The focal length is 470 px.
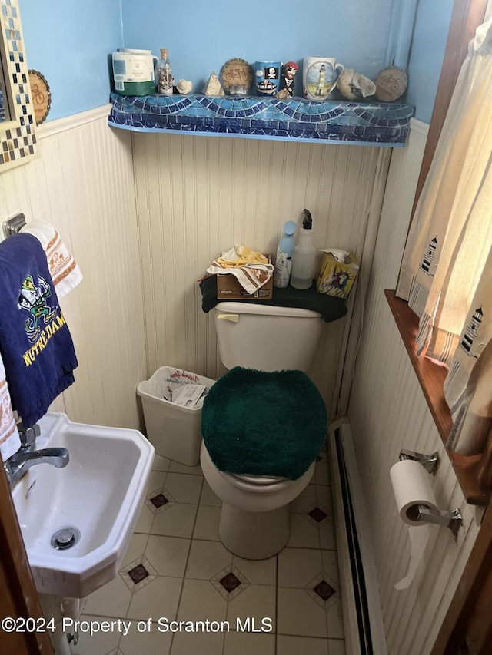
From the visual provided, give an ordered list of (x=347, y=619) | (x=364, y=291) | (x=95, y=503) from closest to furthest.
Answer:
(x=95, y=503), (x=347, y=619), (x=364, y=291)

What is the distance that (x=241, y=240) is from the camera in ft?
5.99

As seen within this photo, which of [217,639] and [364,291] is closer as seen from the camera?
[217,639]

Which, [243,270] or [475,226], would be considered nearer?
[475,226]

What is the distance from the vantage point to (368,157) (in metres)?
1.64

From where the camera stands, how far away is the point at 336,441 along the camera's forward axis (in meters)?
1.97

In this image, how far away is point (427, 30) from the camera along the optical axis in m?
1.30

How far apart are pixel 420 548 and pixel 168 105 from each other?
137cm

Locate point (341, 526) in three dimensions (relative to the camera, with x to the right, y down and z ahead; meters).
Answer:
(0.33, 0.68, 1.62)

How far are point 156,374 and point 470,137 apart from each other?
1508 millimetres

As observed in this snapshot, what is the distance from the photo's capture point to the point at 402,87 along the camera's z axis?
1.44 m

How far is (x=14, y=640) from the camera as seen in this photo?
25.7 inches

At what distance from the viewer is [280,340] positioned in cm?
176

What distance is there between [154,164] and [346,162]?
2.25 feet

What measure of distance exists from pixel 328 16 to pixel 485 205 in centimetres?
101

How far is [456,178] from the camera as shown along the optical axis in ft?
3.09

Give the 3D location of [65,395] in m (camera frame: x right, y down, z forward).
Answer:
(-0.49, 0.19, 1.29)

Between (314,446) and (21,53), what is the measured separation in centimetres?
122

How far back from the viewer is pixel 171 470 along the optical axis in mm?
1981

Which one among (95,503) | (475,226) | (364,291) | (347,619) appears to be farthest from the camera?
(364,291)

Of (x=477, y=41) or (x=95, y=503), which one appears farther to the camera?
(x=95, y=503)

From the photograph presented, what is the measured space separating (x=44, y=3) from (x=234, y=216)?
89 centimetres

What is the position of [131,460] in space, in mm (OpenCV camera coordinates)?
(-282, 327, 1163)
